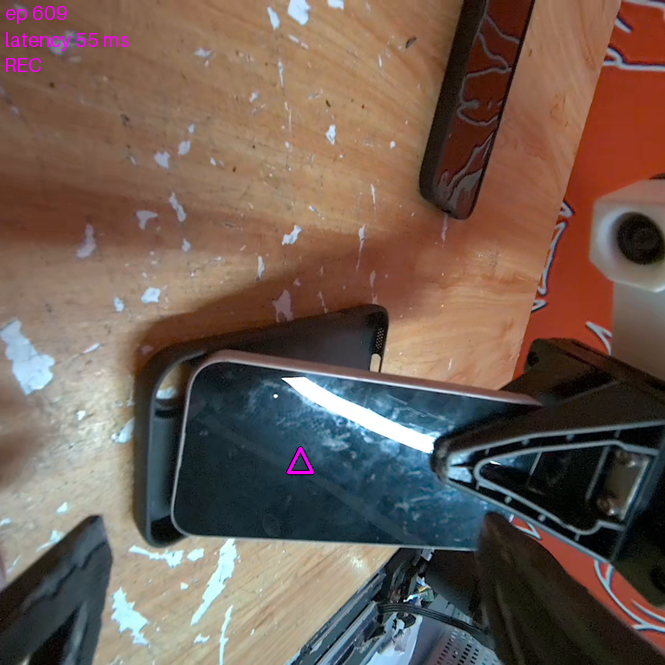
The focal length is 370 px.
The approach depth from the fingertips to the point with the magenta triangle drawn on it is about 40 millimeters.
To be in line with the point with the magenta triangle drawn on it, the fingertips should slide 6 millimeters to the right.
